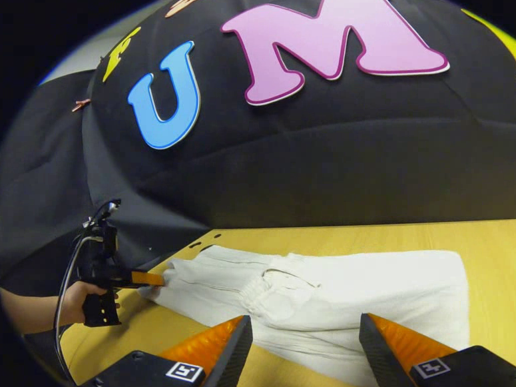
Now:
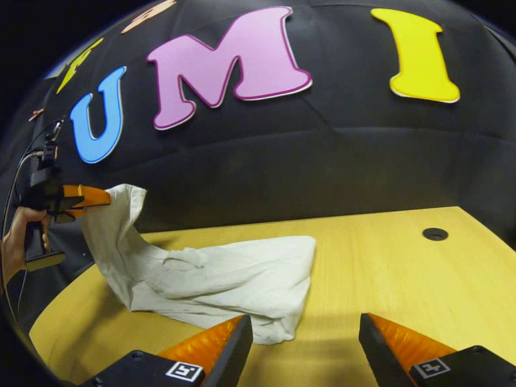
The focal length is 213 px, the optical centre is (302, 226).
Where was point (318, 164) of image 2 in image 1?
[459, 160]
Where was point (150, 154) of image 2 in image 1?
[240, 136]
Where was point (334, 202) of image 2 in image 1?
[467, 206]
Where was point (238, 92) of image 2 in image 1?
[362, 64]
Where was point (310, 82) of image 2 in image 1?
[448, 65]
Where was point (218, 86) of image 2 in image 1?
[334, 56]
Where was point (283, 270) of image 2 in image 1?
[448, 297]
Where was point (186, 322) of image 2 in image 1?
[307, 363]
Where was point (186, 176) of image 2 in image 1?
[290, 164]
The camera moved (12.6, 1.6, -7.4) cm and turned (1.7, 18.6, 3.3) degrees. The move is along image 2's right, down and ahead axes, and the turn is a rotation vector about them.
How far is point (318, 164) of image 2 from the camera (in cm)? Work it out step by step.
Match in image 1: (459, 160)
Lens distortion: too large to triangulate
Depth by eye ≈ 42.7 cm
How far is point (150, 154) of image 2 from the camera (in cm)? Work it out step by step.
Match in image 1: (240, 136)
Lens distortion: too large to triangulate
Depth by eye ≈ 41.6 cm
